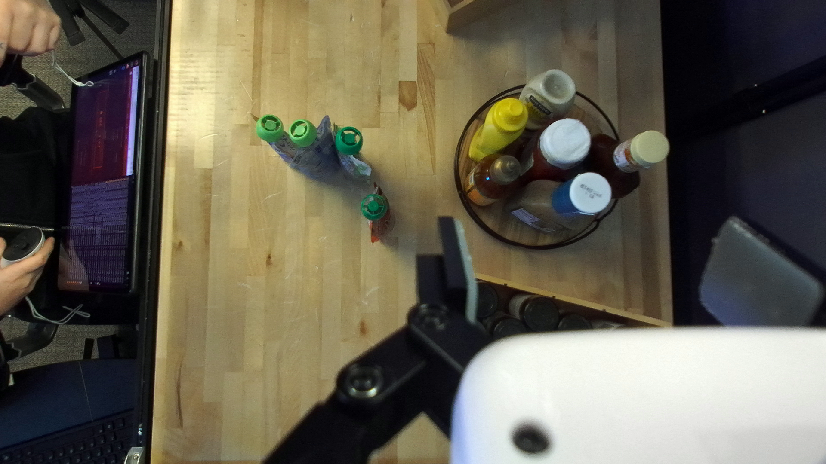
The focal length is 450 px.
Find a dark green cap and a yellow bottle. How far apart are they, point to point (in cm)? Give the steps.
Dark green cap: at (348, 135), depth ≈ 53.0 cm
Yellow bottle: at (500, 131), depth ≈ 53.7 cm
Gap across the image ≈ 18.0 cm
Depth gap = 53.7 − 53.0 = 0.7 cm
Straight-line distance = √(gap across the image² + depth gap²) = √(18.0² + 0.7²) = 18.0 cm
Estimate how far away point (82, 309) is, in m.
0.978
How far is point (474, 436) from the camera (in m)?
0.076
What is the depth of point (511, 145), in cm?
58.6
